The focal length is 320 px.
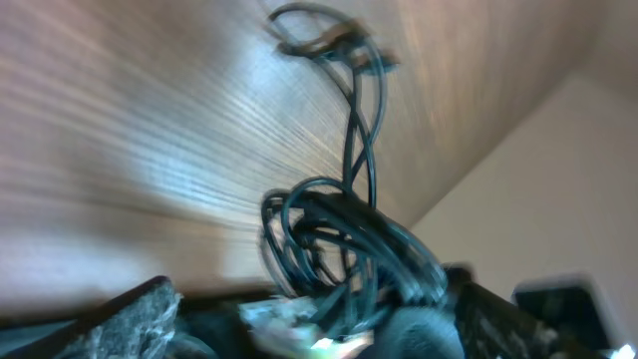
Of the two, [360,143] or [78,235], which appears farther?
[360,143]

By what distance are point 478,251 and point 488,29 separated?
55.0 centimetres

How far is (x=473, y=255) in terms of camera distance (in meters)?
0.756

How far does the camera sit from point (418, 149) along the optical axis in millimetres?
485

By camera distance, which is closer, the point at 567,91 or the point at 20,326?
the point at 20,326

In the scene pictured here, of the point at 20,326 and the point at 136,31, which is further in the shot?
the point at 20,326

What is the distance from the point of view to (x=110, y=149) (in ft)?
0.620

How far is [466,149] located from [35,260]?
0.653 meters

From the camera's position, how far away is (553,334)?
0.207 feet

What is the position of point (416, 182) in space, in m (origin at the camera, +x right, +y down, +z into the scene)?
(0.179, 0.004, 0.601)

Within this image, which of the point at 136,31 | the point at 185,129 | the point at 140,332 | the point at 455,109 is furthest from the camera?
the point at 455,109

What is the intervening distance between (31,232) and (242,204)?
6.12 inches

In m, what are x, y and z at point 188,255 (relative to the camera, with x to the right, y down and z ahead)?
(-0.129, 0.074, 0.318)

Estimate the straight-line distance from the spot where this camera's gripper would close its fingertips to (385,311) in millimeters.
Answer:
62

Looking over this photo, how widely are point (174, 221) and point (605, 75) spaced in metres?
0.876

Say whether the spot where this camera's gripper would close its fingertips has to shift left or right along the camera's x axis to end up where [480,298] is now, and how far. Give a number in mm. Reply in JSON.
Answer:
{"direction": "right", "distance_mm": 42}

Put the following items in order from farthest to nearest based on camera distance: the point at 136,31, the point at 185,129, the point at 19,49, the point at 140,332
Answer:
the point at 185,129
the point at 136,31
the point at 19,49
the point at 140,332

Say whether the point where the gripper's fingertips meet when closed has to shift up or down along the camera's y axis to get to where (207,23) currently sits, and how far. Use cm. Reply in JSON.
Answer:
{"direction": "up", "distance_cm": 11.8}

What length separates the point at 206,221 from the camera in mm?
297

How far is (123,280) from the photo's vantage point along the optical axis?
283 millimetres

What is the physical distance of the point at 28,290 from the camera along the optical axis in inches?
8.95

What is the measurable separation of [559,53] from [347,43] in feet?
1.753

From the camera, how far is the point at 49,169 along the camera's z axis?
17.6cm

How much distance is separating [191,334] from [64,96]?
1.016 feet

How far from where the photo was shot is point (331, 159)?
35.3 cm

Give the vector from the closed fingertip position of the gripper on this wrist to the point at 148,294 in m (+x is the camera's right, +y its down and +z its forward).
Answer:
(-0.042, -0.005, -0.015)

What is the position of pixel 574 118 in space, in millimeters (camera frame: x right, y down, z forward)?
(586, -143, 736)
